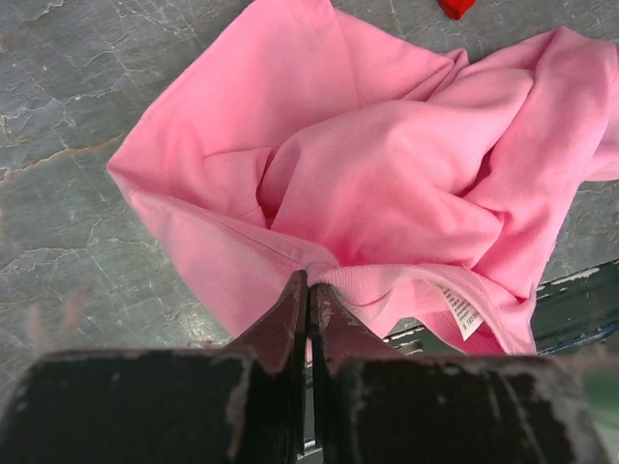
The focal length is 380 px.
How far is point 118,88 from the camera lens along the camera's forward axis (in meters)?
0.222

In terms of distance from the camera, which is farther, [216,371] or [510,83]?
[510,83]

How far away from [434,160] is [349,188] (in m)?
0.051

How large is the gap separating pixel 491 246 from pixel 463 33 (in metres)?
0.152

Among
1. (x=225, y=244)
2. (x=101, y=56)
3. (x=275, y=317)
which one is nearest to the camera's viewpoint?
(x=275, y=317)

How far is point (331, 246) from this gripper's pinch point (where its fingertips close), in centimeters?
5.7

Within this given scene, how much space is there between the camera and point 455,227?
0.208m

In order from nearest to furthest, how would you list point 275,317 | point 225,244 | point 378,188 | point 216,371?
point 216,371 → point 275,317 → point 225,244 → point 378,188

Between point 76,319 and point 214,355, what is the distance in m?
0.253

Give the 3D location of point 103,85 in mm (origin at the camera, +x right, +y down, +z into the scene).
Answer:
(-124, -86, 220)

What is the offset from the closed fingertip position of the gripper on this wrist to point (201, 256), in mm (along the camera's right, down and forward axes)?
(-50, -8, 25)

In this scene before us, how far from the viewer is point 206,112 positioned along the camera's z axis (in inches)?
8.76

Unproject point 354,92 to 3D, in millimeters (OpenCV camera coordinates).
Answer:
(24, -85, 230)

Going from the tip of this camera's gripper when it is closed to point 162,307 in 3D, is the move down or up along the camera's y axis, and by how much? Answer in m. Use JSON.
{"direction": "down", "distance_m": 0.031}

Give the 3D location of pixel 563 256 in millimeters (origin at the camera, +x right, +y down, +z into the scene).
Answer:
(207, 21, 312)

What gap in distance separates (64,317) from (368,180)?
0.680 feet

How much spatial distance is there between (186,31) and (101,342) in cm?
20.3

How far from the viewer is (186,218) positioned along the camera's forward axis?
0.170m

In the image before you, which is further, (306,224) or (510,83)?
(510,83)

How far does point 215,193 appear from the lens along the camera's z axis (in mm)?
221

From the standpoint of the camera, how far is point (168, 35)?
0.730 feet

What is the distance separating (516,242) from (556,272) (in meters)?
0.129

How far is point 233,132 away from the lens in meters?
0.230

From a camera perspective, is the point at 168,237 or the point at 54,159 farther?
the point at 54,159

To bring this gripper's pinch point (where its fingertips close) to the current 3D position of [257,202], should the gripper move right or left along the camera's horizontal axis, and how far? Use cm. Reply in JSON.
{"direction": "left", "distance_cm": 3.2}

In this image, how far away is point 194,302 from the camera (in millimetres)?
253

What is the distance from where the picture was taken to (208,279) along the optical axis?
0.177 m
